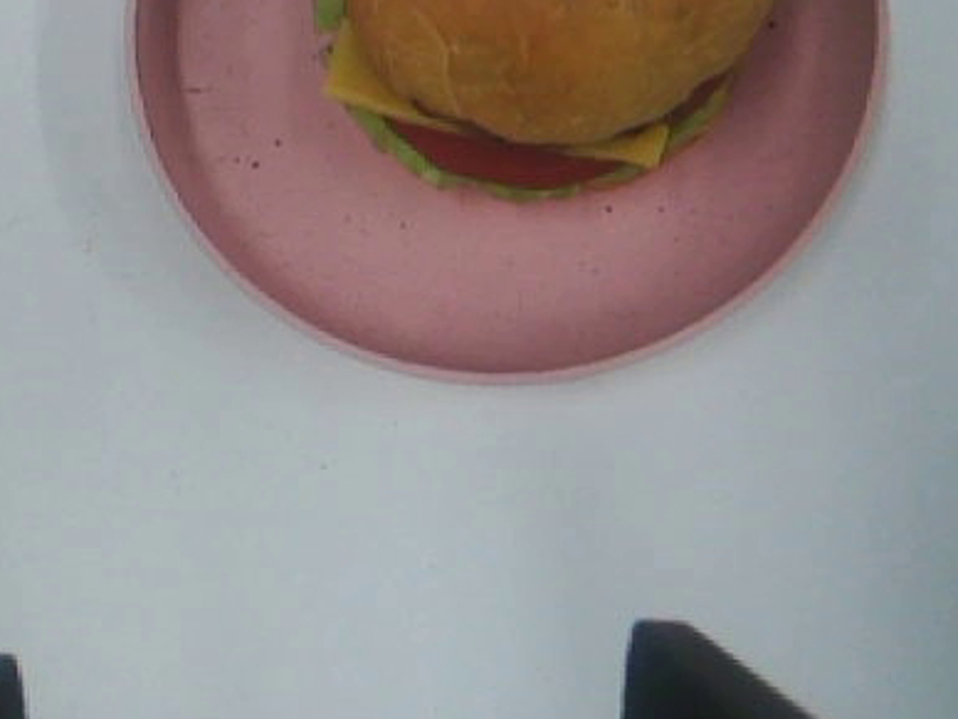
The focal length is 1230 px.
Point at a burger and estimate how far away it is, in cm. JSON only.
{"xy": [537, 18], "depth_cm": 27.6}
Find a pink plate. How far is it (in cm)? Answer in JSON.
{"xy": [443, 282], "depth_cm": 36.1}
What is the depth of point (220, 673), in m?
0.35
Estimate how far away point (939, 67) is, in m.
0.36
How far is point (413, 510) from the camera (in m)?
0.36
